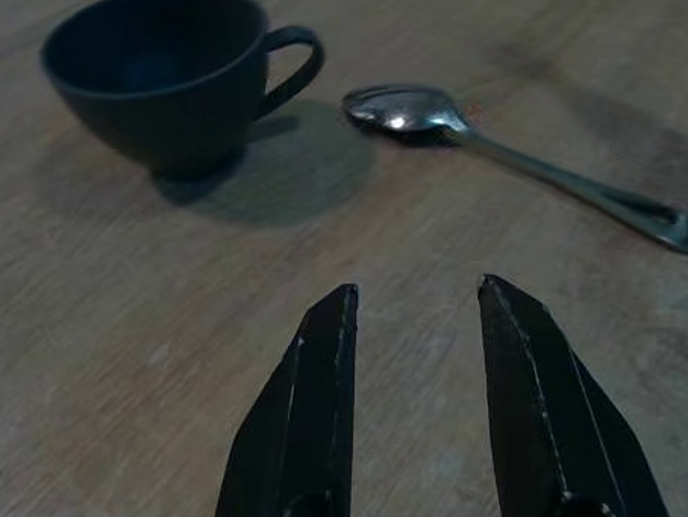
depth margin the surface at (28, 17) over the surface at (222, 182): 5.0 in
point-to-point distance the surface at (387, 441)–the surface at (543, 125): 7.5 in
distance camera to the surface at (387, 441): 8.0 in
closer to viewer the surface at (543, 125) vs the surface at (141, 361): the surface at (141, 361)
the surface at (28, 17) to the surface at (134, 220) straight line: 9.4 in
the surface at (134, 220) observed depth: 11.1 in
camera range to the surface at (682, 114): 12.3 in
